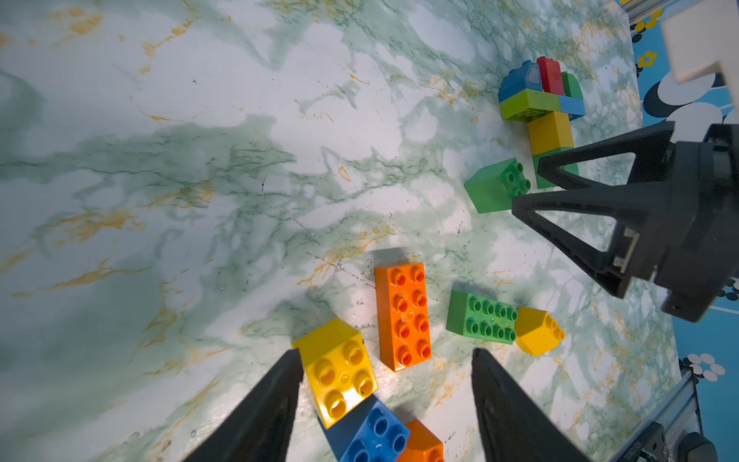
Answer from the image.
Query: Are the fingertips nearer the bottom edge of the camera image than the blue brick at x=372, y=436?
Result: no
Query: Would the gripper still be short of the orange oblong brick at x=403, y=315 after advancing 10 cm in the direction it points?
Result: no
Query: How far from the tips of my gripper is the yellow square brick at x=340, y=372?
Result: roughly 5.0 cm
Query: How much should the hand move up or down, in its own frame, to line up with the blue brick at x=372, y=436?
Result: down by 7.3 cm
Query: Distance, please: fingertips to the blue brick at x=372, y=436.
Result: roughly 7.4 cm
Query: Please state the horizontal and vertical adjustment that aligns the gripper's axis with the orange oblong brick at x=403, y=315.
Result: right by 1.5 cm; down by 4.9 cm
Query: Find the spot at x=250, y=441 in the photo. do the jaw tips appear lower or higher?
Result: higher
